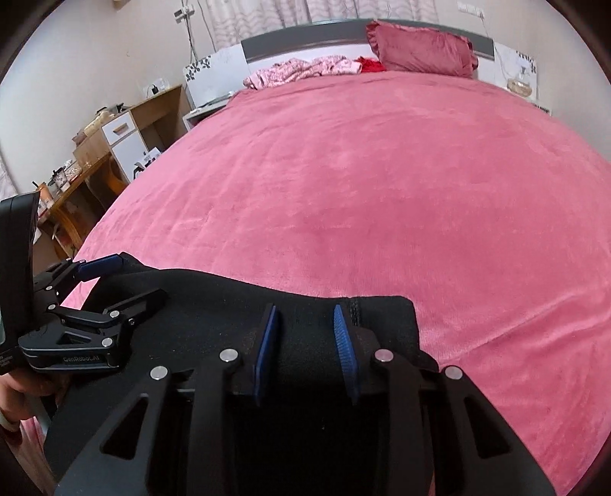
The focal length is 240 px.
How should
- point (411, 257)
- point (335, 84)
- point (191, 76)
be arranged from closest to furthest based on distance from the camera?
point (411, 257) → point (335, 84) → point (191, 76)

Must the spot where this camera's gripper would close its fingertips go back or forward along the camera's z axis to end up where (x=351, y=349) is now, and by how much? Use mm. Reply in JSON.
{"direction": "back", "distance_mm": 47}

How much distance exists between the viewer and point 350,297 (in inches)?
5.40

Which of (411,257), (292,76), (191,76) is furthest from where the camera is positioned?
(191,76)

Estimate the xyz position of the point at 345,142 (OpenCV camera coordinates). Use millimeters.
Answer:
(53, -151, 284)

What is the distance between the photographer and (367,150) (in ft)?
0.843

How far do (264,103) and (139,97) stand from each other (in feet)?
6.208

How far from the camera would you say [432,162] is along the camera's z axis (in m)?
0.219

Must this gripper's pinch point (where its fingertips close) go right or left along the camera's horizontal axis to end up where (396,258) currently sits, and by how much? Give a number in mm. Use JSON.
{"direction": "right", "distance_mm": 59}

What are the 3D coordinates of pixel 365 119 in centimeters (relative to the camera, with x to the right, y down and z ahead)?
(10.0, -23.0, 33.9)

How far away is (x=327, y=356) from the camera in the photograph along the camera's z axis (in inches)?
4.08

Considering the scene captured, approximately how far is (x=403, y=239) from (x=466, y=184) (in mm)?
109

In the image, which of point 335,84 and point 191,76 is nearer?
point 335,84

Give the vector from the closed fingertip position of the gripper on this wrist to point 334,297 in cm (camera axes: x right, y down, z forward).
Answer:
(1.6, -1.1, 1.0)

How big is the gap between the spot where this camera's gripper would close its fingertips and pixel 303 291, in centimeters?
2.3

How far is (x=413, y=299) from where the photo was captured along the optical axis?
127 mm

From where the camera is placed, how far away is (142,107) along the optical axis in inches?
44.39

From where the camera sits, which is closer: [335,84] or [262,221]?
[262,221]

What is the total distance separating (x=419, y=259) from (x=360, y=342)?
0.279 ft

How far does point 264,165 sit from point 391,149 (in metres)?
0.159

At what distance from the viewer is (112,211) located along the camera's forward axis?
37.1 cm

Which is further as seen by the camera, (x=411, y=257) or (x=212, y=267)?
(x=212, y=267)

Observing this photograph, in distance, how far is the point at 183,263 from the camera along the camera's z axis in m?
0.192

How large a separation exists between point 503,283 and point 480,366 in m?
0.060

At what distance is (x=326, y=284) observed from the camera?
0.483 ft

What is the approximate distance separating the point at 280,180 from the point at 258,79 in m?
1.261

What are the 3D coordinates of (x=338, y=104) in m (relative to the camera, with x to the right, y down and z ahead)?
(0.073, -0.332, 0.436)
